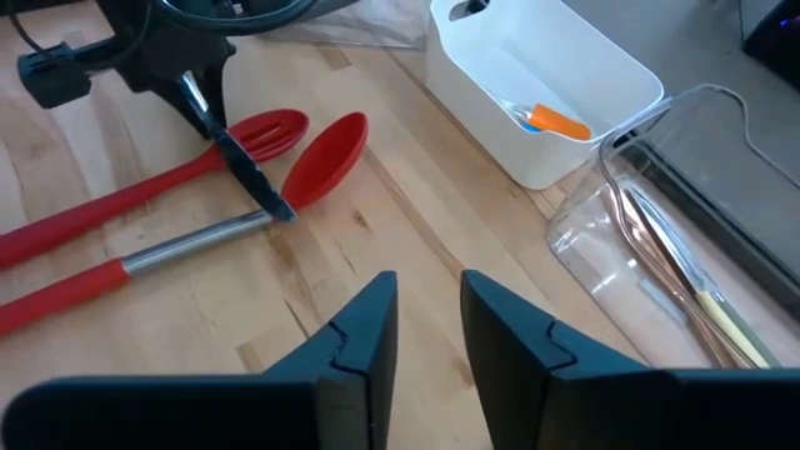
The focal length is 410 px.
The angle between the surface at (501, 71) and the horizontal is 1°.
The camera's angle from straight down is 30°.
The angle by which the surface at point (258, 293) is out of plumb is 90°.
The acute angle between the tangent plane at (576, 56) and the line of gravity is 0°.
